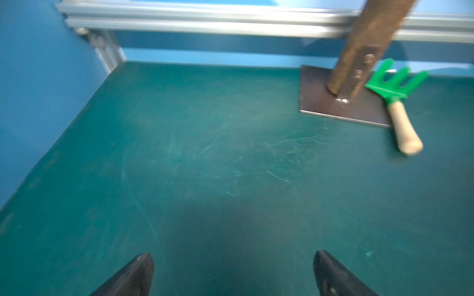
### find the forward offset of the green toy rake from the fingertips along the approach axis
Around 22.7 cm forward.

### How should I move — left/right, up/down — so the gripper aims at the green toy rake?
You'd go 26.4 cm to the right and 5.8 cm up.

